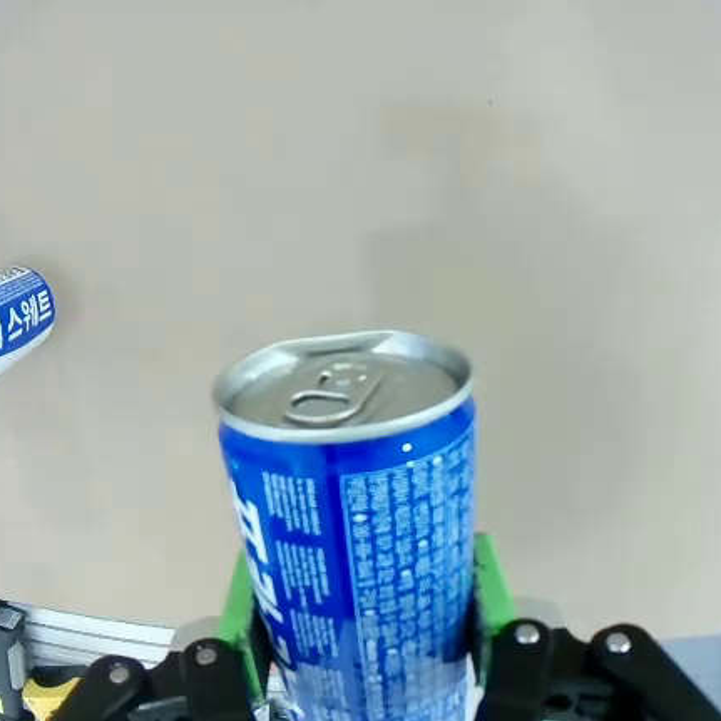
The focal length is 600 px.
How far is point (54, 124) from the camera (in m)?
0.28
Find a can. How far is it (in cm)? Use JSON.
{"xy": [348, 430], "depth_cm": 10.7}
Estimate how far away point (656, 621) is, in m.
0.46
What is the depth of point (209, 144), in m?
0.29
